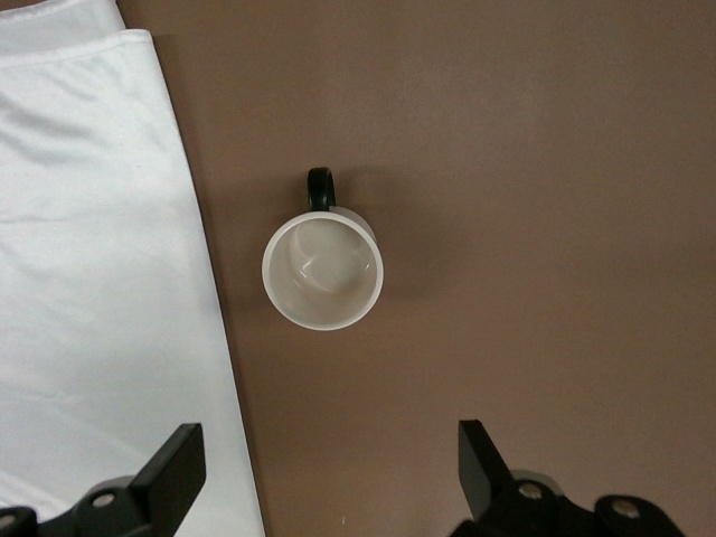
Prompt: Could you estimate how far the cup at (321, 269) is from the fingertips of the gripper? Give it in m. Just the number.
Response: 0.268

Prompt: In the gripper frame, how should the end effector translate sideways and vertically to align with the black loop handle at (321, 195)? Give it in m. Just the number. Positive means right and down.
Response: -0.018, -0.098

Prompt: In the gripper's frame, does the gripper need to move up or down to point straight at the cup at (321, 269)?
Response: up

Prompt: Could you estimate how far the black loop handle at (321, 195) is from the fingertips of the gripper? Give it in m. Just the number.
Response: 0.215

